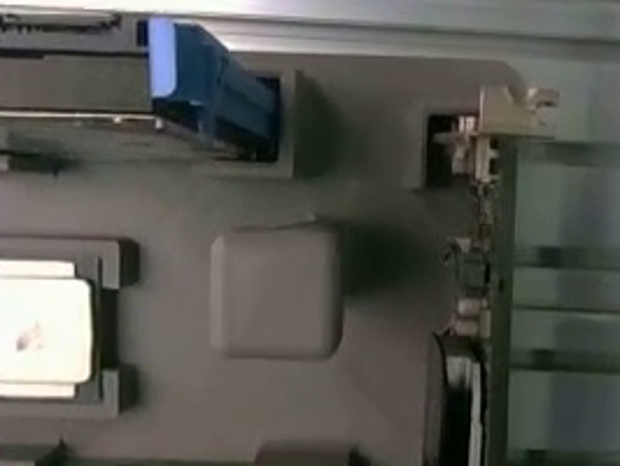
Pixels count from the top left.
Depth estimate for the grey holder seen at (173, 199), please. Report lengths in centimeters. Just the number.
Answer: 35.4
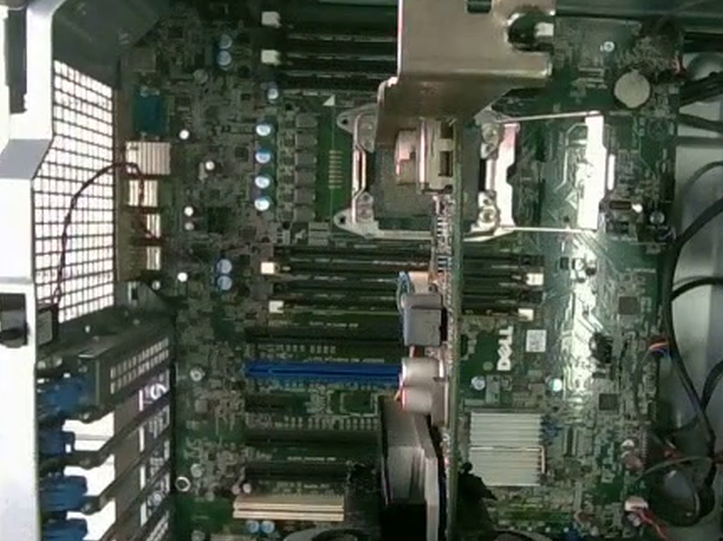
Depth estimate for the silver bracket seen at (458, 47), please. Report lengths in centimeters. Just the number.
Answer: 10.5
